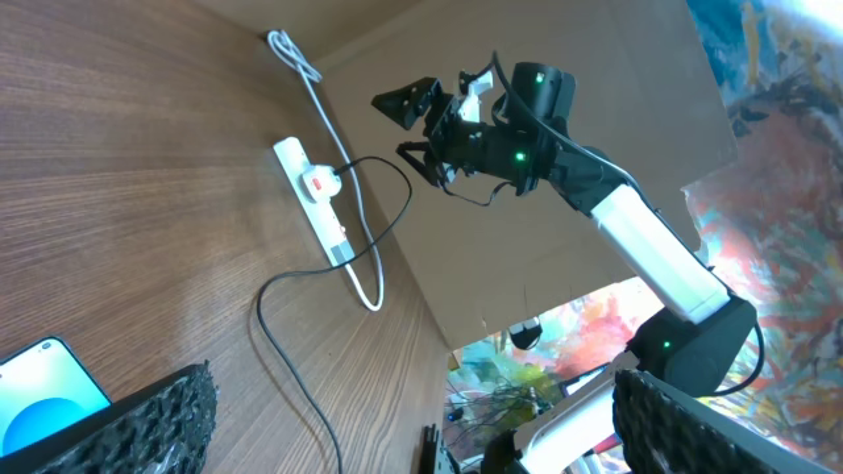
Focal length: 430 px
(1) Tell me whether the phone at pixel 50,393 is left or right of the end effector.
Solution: left
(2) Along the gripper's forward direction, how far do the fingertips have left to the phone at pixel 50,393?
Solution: 9.2 centimetres
